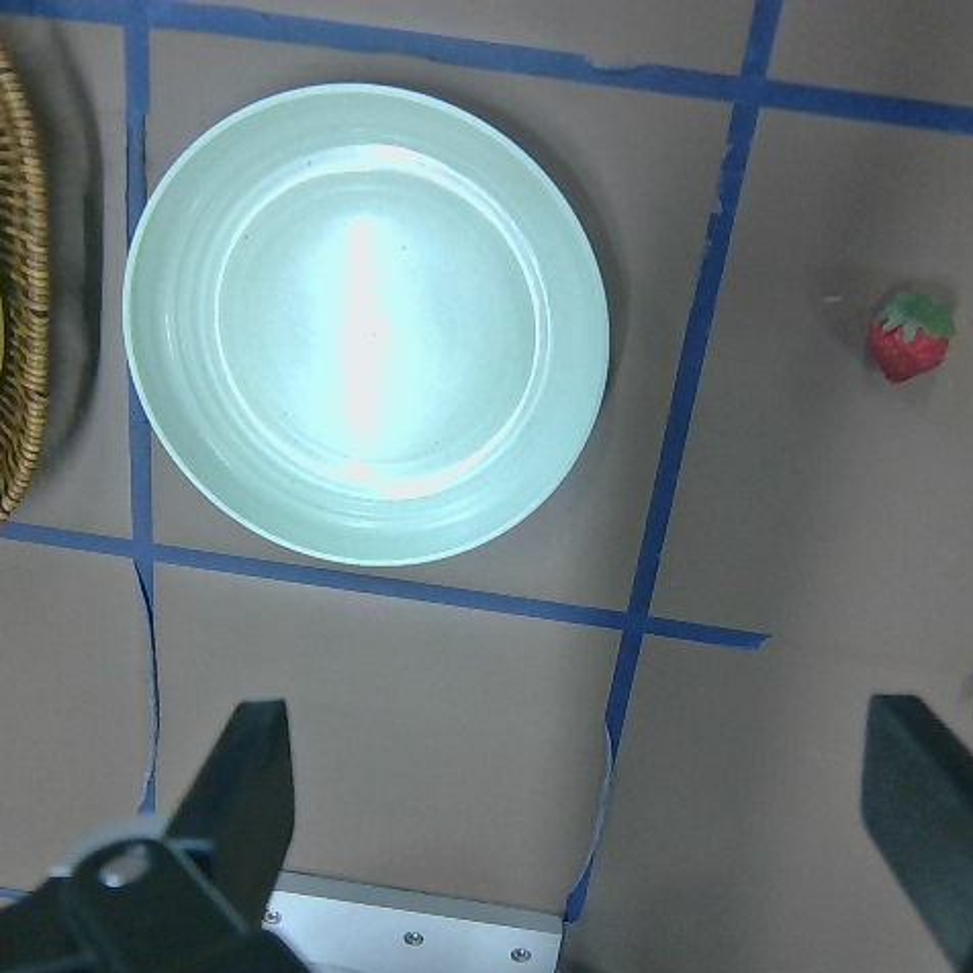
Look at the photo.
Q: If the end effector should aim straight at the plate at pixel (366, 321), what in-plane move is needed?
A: Left by 75 millimeters, then up by 57 millimeters.
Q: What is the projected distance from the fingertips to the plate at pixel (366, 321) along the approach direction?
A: 253 millimeters.
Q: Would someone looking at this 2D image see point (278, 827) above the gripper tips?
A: No.
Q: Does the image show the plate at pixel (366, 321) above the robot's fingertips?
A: Yes.
